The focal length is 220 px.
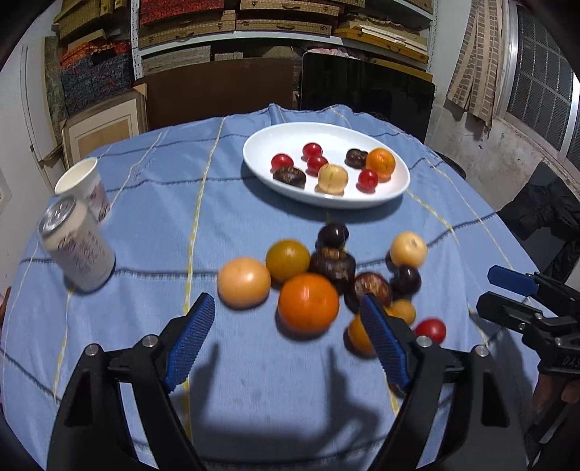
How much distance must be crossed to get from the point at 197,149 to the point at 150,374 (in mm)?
415

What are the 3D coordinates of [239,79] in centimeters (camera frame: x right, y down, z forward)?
(-25.6, -86.3, 96.6)

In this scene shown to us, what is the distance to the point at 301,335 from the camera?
168 millimetres

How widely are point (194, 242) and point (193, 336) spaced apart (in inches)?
6.08

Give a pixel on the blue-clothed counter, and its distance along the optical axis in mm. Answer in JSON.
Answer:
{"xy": [145, 217], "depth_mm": 247}

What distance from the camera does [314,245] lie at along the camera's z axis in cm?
23.2

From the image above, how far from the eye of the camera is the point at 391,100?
111.3 centimetres

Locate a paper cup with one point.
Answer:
(85, 188)

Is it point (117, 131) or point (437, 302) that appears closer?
point (437, 302)

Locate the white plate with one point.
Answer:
(392, 192)

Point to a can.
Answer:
[78, 250]

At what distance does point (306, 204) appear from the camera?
0.912ft

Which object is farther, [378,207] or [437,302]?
[378,207]

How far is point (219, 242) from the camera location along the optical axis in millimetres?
227

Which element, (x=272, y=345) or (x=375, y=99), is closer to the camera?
(x=272, y=345)

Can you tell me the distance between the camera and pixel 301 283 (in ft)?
0.52

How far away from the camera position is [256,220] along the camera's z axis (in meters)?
0.25

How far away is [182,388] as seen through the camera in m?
0.13

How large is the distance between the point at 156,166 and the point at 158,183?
7.3 cm

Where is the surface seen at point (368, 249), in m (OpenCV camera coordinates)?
(0.090, 0.011, 0.234)

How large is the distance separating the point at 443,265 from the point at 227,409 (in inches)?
10.30
